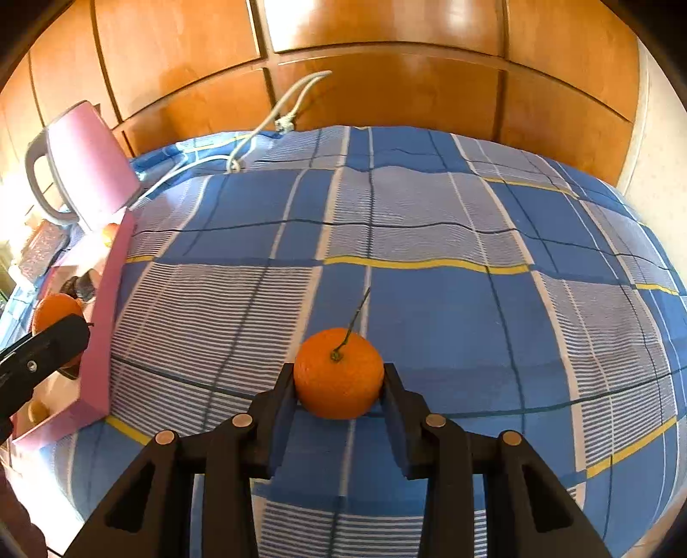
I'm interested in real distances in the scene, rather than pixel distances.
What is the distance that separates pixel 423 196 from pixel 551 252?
5.32 inches

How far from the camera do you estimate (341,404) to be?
94 mm

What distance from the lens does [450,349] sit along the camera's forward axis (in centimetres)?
13.9

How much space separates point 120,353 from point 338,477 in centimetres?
18.2

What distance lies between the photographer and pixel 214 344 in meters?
0.155

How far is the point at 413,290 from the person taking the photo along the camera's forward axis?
0.169 m

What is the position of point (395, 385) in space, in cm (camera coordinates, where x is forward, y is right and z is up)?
(9.7, 2.2, -3.3)

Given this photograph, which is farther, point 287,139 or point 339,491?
point 287,139

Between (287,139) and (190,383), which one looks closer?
(190,383)

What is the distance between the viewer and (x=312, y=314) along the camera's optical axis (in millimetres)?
164

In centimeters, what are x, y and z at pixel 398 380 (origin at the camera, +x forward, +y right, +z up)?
(10.0, 2.4, -3.2)

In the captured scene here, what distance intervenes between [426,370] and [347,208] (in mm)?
159

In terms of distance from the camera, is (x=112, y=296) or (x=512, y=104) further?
(x=512, y=104)

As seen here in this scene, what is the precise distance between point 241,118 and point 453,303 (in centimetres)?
45.9

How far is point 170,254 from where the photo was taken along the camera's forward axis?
22.3 cm

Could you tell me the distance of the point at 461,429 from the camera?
0.070m

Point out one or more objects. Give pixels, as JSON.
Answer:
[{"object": "thin stem", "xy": [354, 321]}]

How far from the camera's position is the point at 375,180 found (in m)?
0.256
